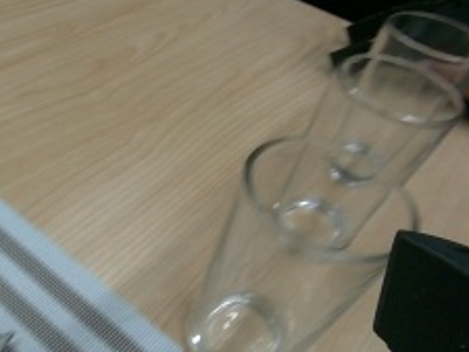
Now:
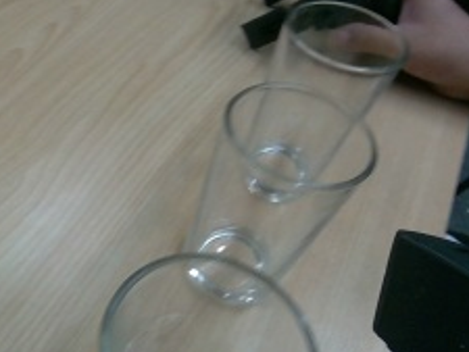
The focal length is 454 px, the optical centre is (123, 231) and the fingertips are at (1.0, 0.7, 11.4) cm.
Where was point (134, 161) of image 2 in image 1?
[227, 140]
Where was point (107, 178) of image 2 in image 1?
[204, 148]
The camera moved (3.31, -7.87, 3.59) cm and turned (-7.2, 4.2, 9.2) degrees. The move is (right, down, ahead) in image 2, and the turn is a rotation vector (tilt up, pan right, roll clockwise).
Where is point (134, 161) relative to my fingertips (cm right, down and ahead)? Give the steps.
Same point in image 1: (227, 140)
Lens distortion: small
With the camera's turn undone = (227, 140) rotated by (7.2, -4.2, -9.2) degrees = (175, 67)
Shift in y = 67 - 161 = -94 px
Pixels from centre = 67 - 231 = -164 px
Depth = (focal length * move down - pixels from centre * move ahead) / shift = (454 * (-7.87) - (-164) * 3.59) / (-94) = (-3572.98 - (-588.76)) / (-94) = -2984.22 / (-94) = 31.7 cm
Right of the camera = (x - centre x) * depth / focal length = (134 - 123) * 31.7 / 454 = 0.8 cm
Down from the camera = (y - centre y) * depth / focal length = (161 - 231) * 31.7 / 454 = -4.9 cm
From the fingertips = (right, down, depth) - fingertips = (0.8, -4.9, 31.7) - (1.0, 0.7, 11.4) = (-0.2, -5.6, 20.3) cm
Would the fingertips close on that exact spot? no
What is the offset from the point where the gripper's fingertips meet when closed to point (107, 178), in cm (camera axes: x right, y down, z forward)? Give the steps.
Same point in image 1: (204, 148)
Lens distortion: small
With the camera's turn undone = (204, 148) rotated by (7.2, -4.2, -9.2) degrees = (153, 79)
Shift in y = 79 - 178 = -99 px
Pixels from centre = 79 - 231 = -152 px
Depth = (focal length * move down - pixels from centre * move ahead) / shift = (454 * (-7.87) - (-152) * 3.59) / (-99) = (-3572.98 - (-545.68)) / (-99) = -3027.3 / (-99) = 30.6 cm
Right of the camera = (x - centre x) * depth / focal length = (107 - 123) * 30.6 / 454 = -1.1 cm
Down from the camera = (y - centre y) * depth / focal length = (178 - 231) * 30.6 / 454 = -3.6 cm
From the fingertips = (right, down, depth) - fingertips = (-1.1, -3.6, 30.6) - (1.0, 0.7, 11.4) = (-2.1, -4.3, 19.2) cm
Would the fingertips close on that exact spot? no
